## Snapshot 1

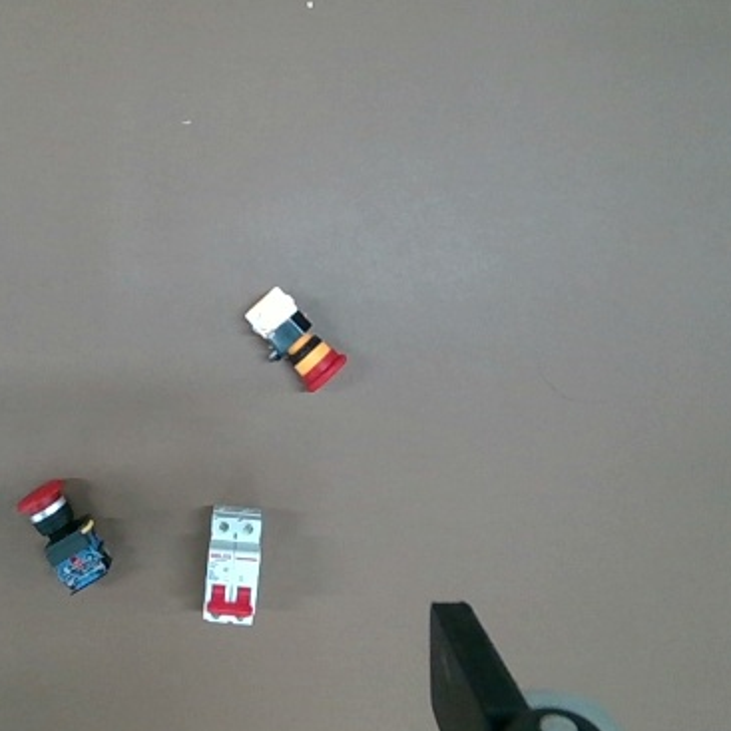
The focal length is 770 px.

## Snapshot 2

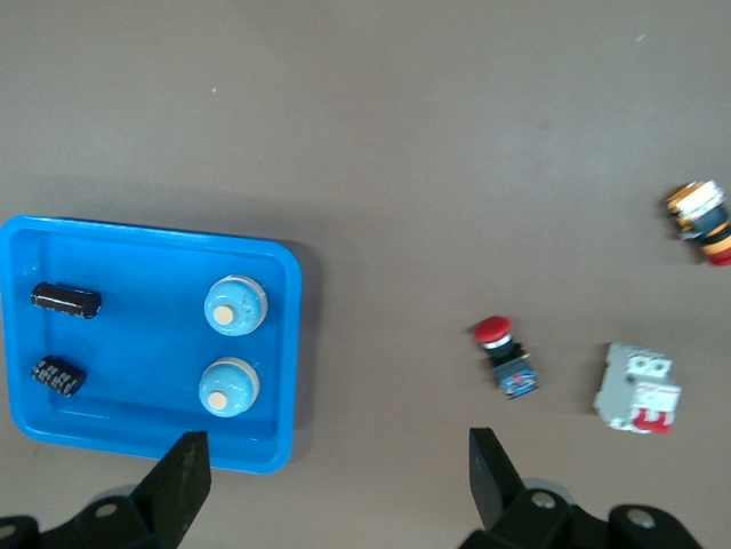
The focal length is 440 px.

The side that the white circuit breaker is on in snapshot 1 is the left.
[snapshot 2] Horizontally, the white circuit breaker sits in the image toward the right.
